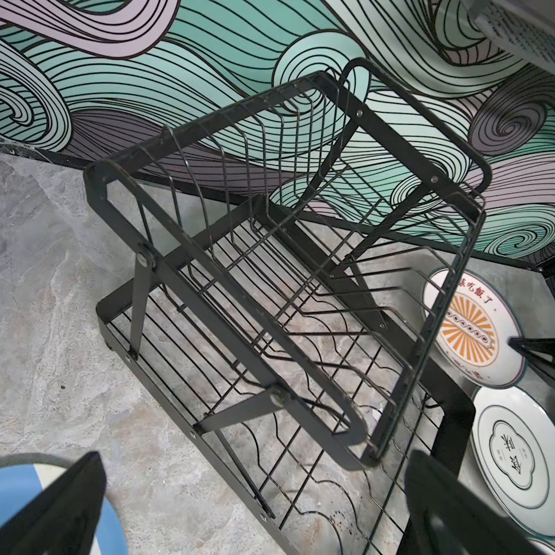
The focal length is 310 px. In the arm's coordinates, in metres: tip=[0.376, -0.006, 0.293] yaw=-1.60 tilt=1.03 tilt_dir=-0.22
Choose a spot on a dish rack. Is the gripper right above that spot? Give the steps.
Dish rack: pixel (305, 419)
Where the gripper would land: (174, 475)
Gap right in the image ≈ 0.038 m
Gap up in the image ≈ 0.018 m
Image right, in the arm's axes = (cos(yaw), sin(yaw)) = (cos(-1.60), sin(-1.60)) = (-0.029, -1.000)
Image up, in the arm's axes = (-sin(yaw), cos(yaw)) = (1.000, -0.029)
Move = gap right · image right + gap up · image up = 0.038 · (-0.029, -1.000) + 0.018 · (1.000, -0.029) = (0.017, -0.039) m
Target = tip + move = (0.376, -0.006) + (0.017, -0.039) = (0.393, -0.045) m
Length of the move = √(0.017² + (-0.039)²) = 0.043 m
Lined up (within 0.02 m)? 0.043 ≥ 0.02, so no
